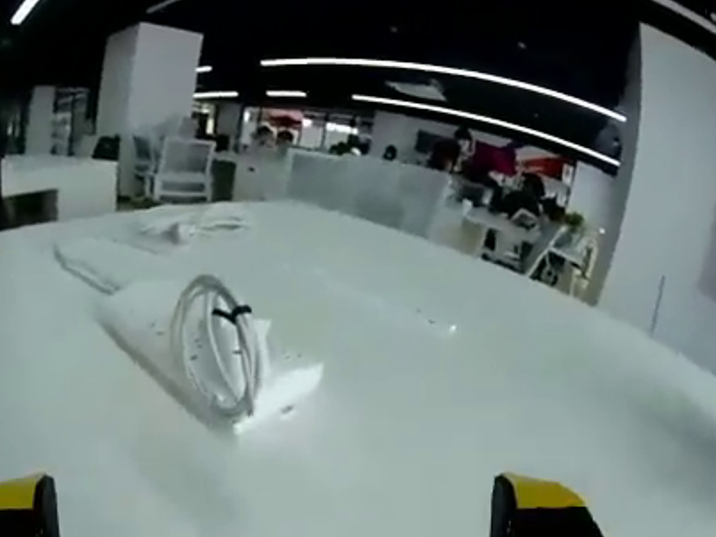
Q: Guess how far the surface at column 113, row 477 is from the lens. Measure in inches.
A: about 6.0 inches
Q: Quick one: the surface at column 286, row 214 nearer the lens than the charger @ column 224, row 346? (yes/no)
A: no
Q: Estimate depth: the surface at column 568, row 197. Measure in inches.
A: about 153.9 inches
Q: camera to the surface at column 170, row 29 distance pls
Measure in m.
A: about 3.529 meters
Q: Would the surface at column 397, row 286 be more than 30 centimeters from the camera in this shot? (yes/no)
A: yes
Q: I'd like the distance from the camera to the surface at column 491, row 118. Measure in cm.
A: about 435.1 centimeters
